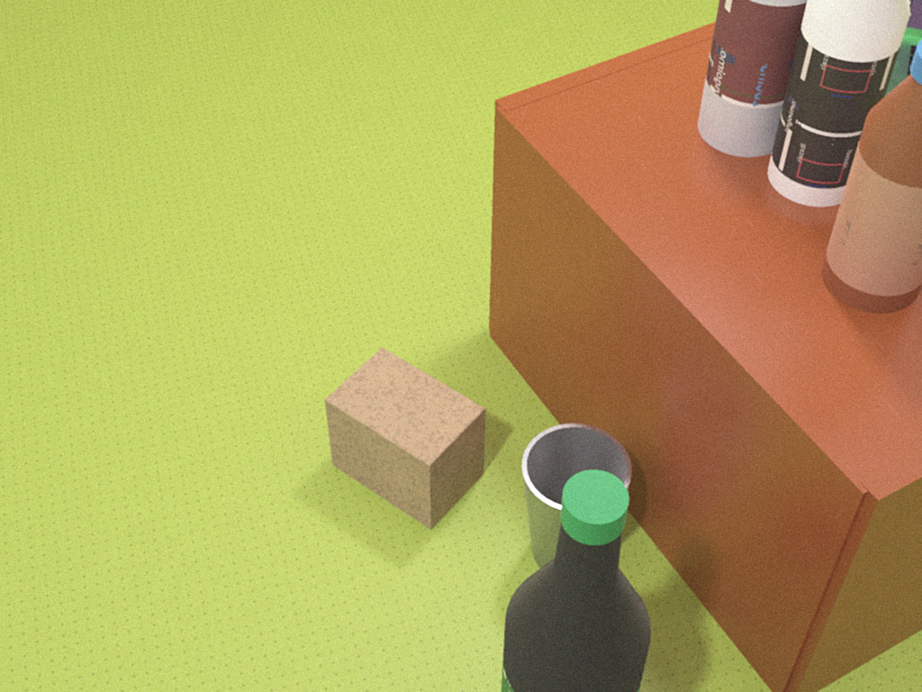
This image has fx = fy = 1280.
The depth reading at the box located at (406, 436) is 34.7 inches.
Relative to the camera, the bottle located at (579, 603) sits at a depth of 24.3 inches.
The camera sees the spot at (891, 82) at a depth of 49.8 inches.
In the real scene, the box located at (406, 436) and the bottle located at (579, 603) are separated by 11.4 inches, point to point.
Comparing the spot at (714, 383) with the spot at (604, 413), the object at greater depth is the spot at (604, 413).
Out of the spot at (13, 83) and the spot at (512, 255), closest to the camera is the spot at (512, 255).
